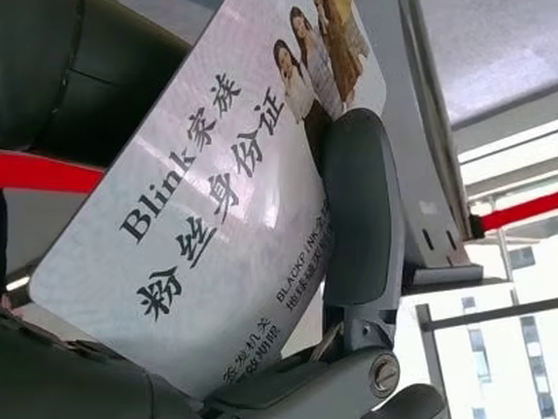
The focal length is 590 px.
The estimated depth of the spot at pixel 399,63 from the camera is 4.7 feet.
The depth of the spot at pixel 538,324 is 11.2 feet.
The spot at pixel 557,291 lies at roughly 11.1 feet from the camera.
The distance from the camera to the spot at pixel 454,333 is 12.1 feet.
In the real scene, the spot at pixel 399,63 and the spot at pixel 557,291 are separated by 8.4 feet, point to point.
